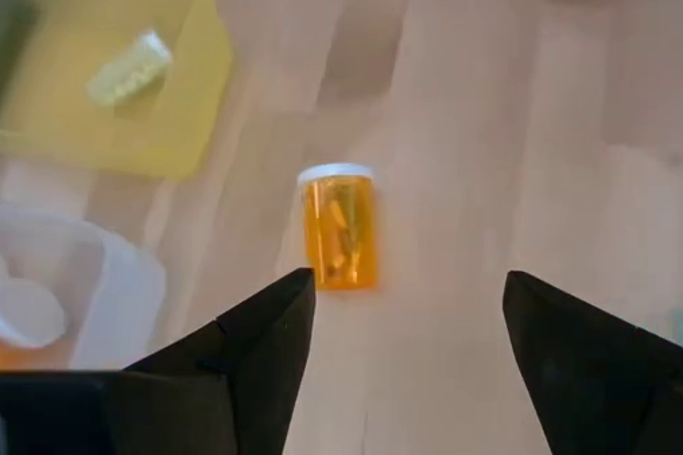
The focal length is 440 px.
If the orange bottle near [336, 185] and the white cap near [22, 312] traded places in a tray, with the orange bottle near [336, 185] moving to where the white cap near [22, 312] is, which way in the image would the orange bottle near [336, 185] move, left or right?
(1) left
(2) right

(1) left

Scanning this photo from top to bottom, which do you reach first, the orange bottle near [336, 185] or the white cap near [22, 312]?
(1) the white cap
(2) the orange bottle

(2) the orange bottle

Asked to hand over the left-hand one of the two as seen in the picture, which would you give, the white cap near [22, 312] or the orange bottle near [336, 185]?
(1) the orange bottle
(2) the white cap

(2) the white cap

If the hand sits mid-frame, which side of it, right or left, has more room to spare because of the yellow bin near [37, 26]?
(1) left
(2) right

(2) right

